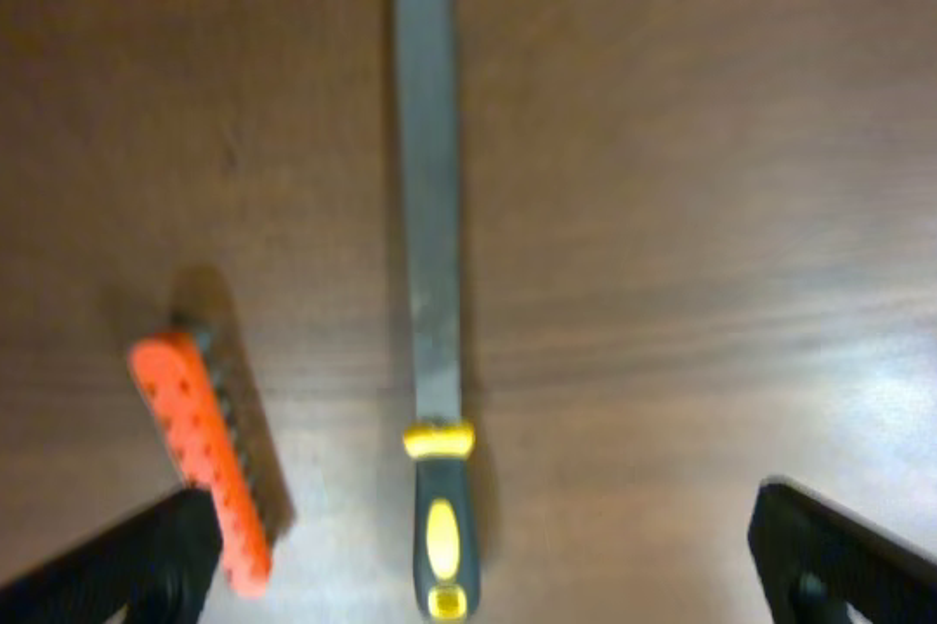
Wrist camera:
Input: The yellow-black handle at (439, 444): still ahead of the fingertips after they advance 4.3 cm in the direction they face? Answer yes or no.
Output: Yes.
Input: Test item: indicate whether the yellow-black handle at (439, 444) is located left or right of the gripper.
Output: Left.
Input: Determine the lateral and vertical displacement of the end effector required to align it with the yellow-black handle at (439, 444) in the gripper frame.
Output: 1.8 cm to the left and 6.1 cm down.
